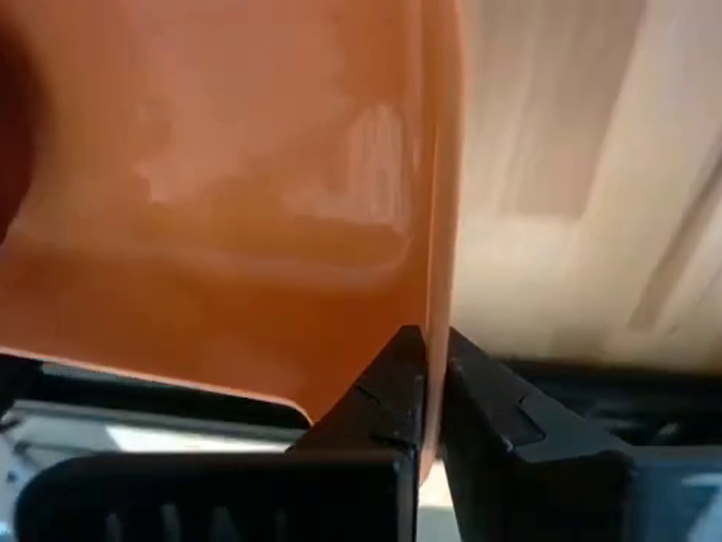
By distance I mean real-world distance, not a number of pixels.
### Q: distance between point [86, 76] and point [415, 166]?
about 10.1cm

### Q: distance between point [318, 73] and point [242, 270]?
about 7.0cm

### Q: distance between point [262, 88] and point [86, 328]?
about 9.5cm

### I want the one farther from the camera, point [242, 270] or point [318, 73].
point [242, 270]

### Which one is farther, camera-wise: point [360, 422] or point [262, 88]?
point [262, 88]

